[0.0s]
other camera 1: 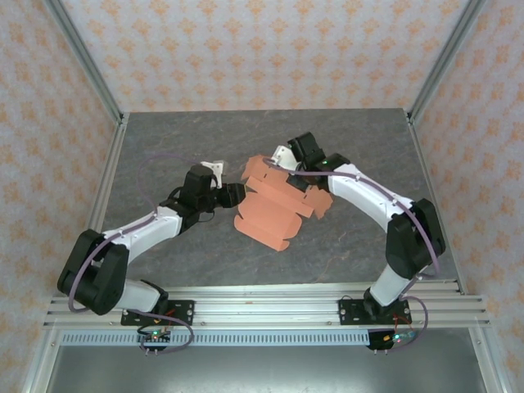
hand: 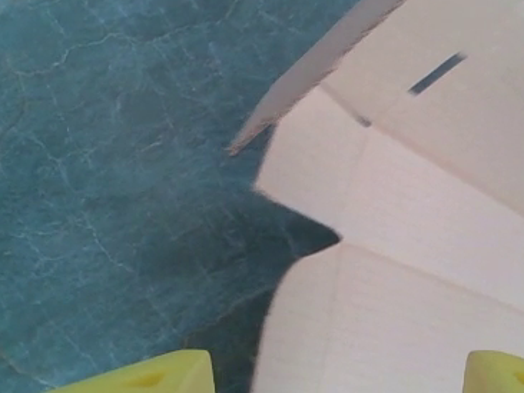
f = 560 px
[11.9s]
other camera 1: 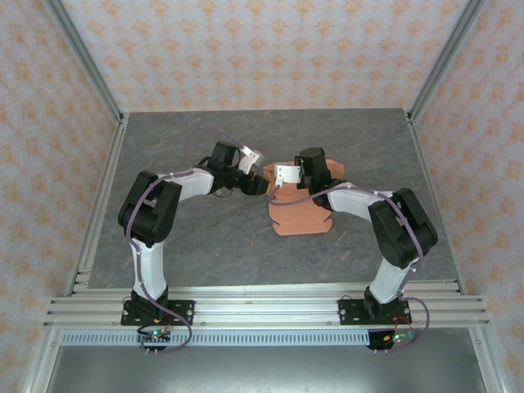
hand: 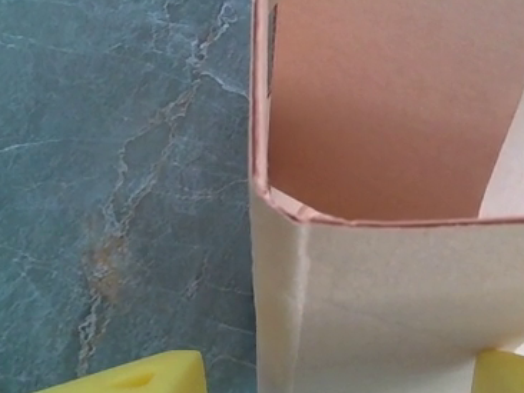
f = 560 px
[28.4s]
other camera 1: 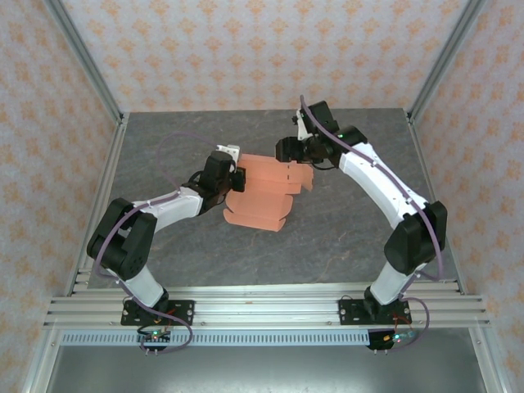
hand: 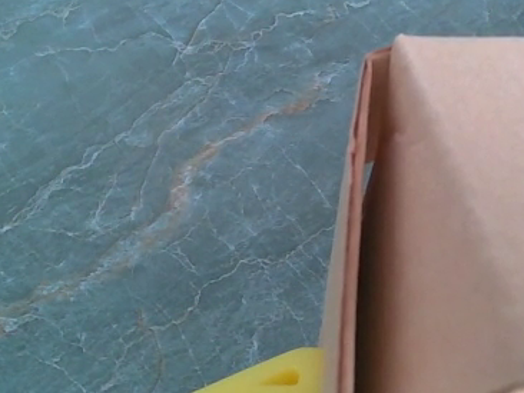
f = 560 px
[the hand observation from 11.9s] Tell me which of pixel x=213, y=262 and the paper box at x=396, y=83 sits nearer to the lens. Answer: the paper box at x=396, y=83
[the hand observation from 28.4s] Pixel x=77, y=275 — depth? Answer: around 0.202 m
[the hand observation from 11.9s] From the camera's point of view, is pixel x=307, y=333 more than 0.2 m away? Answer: no
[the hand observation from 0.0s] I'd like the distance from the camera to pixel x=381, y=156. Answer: around 0.194 m
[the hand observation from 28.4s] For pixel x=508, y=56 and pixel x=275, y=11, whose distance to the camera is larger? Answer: pixel x=275, y=11
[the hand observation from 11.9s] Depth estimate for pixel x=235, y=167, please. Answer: around 0.161 m
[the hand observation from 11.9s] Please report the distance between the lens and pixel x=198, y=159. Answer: around 0.158 m
